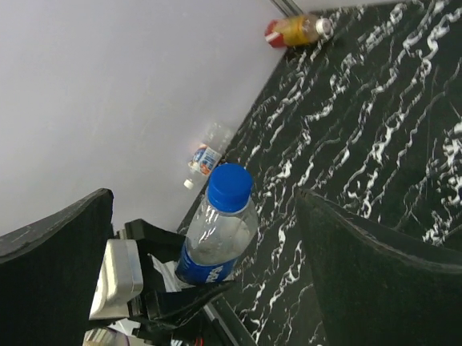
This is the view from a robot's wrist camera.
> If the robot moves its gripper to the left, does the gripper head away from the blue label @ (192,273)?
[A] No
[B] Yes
A
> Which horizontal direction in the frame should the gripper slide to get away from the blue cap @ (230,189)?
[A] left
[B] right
A
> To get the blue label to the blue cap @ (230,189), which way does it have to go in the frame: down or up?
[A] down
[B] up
B
